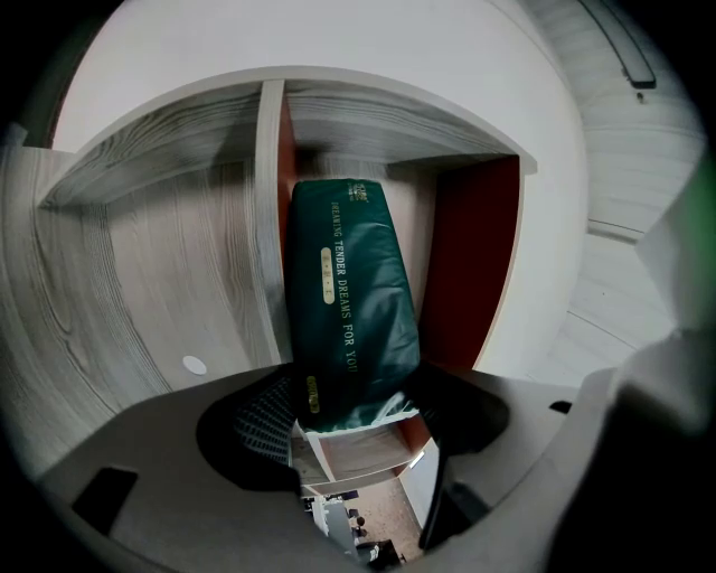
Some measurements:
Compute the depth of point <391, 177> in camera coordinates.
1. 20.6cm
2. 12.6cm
1.
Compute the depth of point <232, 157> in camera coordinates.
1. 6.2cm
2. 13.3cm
2.
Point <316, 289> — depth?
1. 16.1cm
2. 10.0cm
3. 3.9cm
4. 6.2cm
2.
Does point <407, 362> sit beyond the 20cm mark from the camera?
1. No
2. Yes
1.
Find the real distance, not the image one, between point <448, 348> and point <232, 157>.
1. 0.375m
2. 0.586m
1.
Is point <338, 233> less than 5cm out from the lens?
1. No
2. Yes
1.
